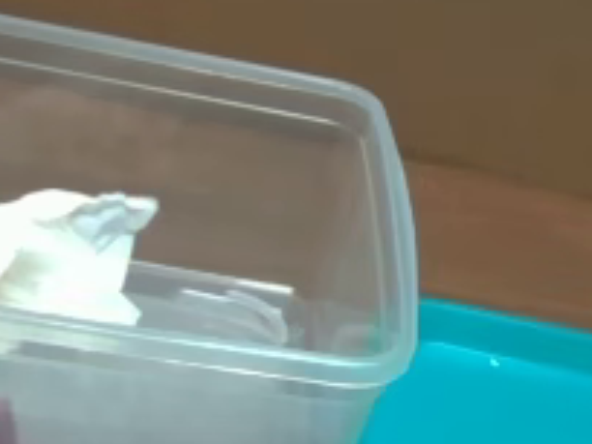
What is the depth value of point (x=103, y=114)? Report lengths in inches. 15.5 inches
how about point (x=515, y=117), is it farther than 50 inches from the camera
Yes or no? no
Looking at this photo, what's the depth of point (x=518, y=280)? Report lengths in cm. 51.1 centimeters
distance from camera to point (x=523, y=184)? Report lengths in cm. 63.1 centimeters
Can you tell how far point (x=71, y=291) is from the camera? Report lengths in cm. 33.6 centimeters
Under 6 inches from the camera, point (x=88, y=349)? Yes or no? no
